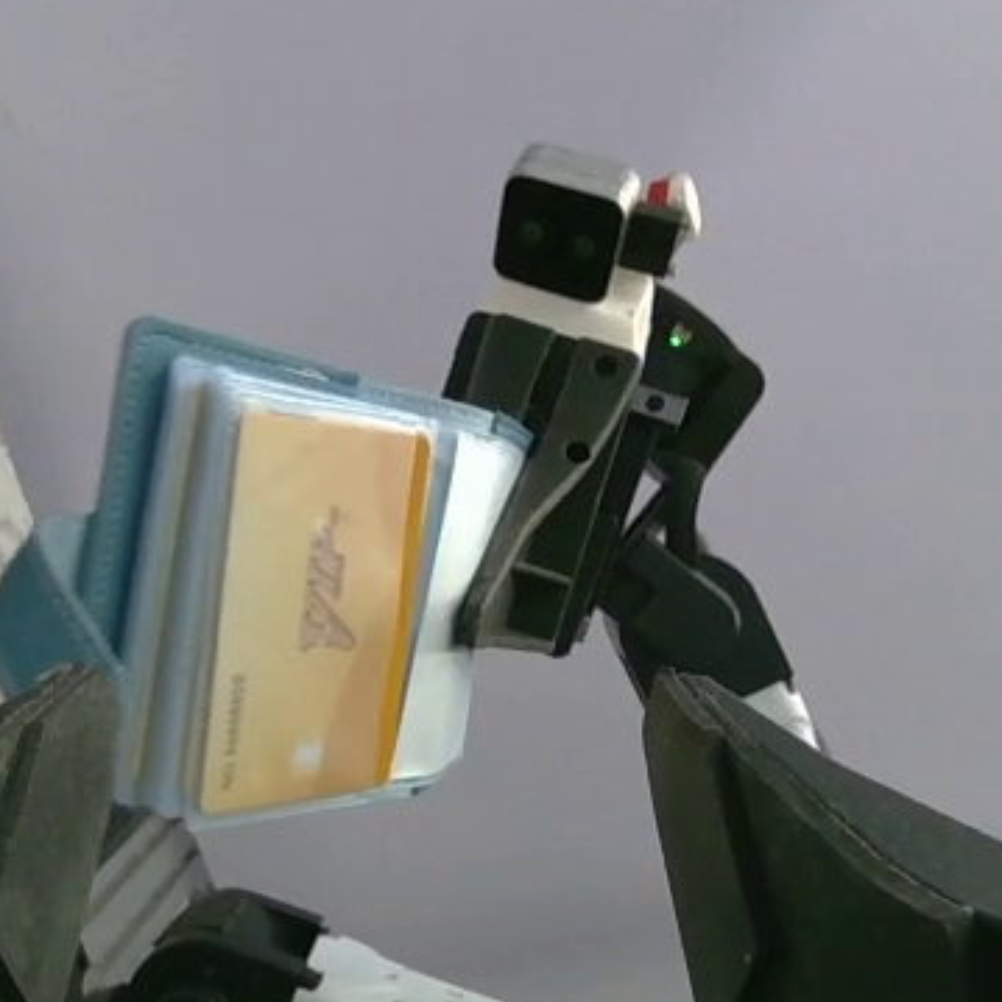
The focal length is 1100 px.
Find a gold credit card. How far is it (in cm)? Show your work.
Pixel: (327, 489)
Opposite edges: (292, 801), (339, 419)
Apparent span = √((339 - 292)² + (801 - 419)²) = 385 px
True span ≈ 8.9 cm
Depth = focal length × true span / apparent span = 1100 × 8.9 / 385 = 25.4 cm
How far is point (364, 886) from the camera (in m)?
0.79
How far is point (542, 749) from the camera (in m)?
0.77
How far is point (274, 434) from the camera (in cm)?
23.5
